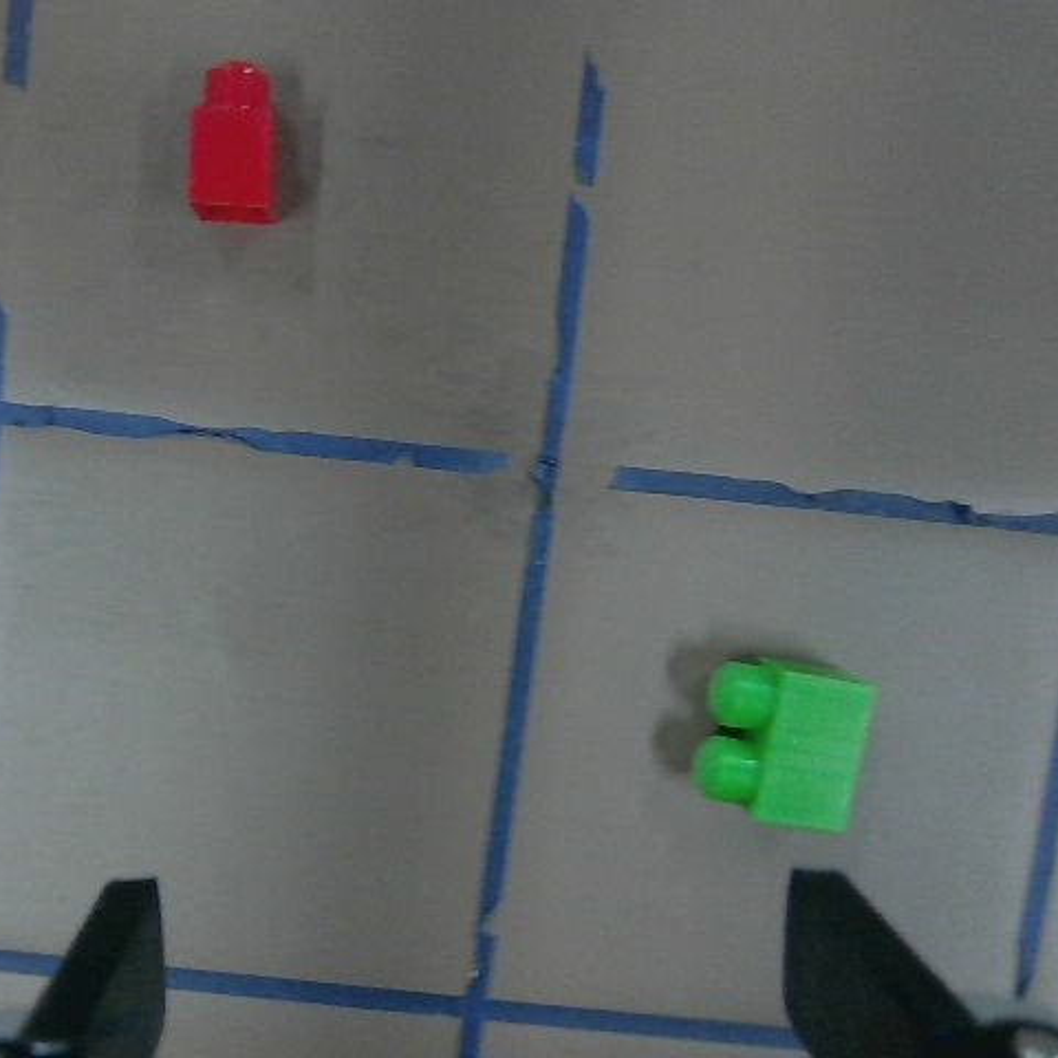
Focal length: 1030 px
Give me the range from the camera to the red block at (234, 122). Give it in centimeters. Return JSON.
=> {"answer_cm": 40}
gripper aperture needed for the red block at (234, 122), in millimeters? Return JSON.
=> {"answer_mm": 32}
